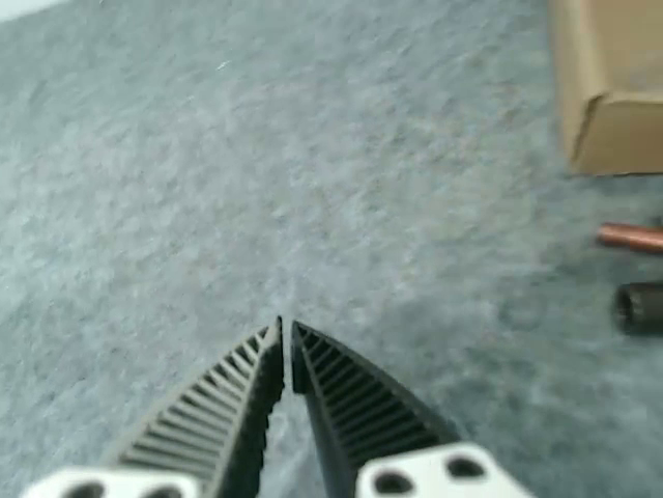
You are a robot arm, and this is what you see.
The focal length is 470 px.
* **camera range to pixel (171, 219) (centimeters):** 21.6
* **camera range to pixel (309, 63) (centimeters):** 22.7
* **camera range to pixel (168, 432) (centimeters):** 8.3
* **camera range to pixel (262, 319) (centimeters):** 18.5
